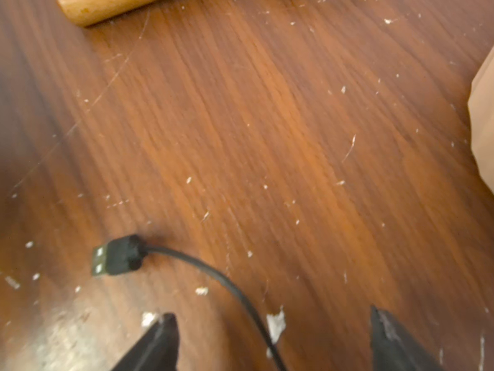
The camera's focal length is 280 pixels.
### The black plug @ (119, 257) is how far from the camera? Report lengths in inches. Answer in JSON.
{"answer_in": 4.6}

